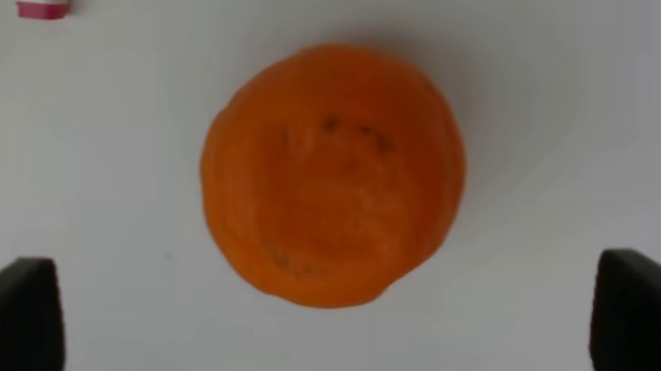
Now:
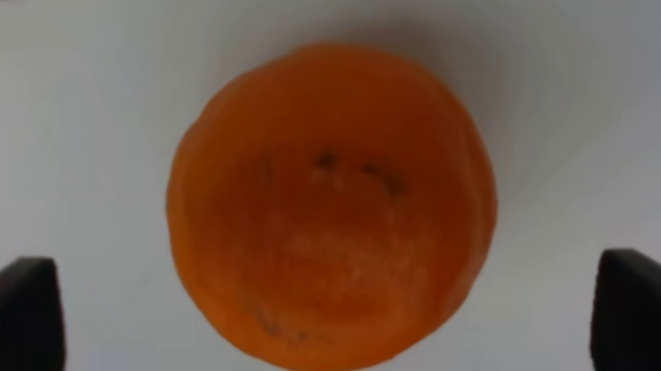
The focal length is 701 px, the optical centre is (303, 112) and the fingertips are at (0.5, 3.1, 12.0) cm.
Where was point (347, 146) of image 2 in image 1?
[347, 114]
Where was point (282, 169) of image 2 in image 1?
[294, 132]
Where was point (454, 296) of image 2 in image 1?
[431, 240]
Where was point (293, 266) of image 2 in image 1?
[301, 212]
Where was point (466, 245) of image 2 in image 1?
[440, 198]
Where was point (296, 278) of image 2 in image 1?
[303, 221]
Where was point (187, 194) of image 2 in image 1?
[217, 157]
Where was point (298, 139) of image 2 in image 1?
[308, 108]
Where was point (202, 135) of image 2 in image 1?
[231, 113]
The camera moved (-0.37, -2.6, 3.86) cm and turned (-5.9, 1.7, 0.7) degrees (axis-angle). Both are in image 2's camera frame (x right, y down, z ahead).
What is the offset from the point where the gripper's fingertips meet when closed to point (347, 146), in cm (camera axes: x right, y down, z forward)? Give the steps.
Same point in image 1: (347, 114)
Lens distortion: small
With the camera's turn undone = (347, 114) rotated by (5.9, -1.7, -0.7) degrees = (326, 41)
Disparity in y = 41 − 146 = -105 px
Pixels from centre = 41 − 112 = -71 px
Depth = (focal length × move down − pixels from centre × move ahead) / disparity = (701 × (-2.6) − (-71) × 3.86) / (-105) = (-1822.6 − (-274.06)) / (-105) = -1548.54 / (-105) = 14.7 cm
Right of the camera = (x − centre x) × depth / focal length = (347 − 303) × 14.7 / 701 = 0.9 cm
Down from the camera = (y − centre y) × depth / focal length = (146 − 112) × 14.7 / 701 = 0.7 cm
From the fingertips = (right, down, depth) − fingertips = (0.9, 0.7, 14.7) − (0.5, 3.1, 12.0) = (0.4, -2.4, 2.7) cm
Between the fingers? no
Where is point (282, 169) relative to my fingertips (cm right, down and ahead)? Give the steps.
Same point in image 1: (294, 132)
Lens distortion: small
With the camera's turn undone = (294, 132) rotated by (5.9, -1.7, -0.7) degrees = (273, 60)
Disparity in y = 60 − 169 = -109 px
Pixels from centre = 60 − 112 = -52 px
Depth = (focal length × move down − pixels from centre × move ahead) / disparity = (701 × (-2.6) − (-52) × 3.86) / (-109) = (-1822.6 − (-200.72)) / (-109) = -1621.88 / (-109) = 14.9 cm
Right of the camera = (x − centre x) × depth / focal length = (282 − 303) × 14.9 / 701 = -0.4 cm
Down from the camera = (y − centre y) × depth / focal length = (169 − 112) × 14.9 / 701 = 1.2 cm
From the fingertips = (right, down, depth) − fingertips = (-0.4, 1.2, 14.9) − (0.5, 3.1, 12.0) = (-0.9, -1.9, 2.9) cm
Between the fingers? no
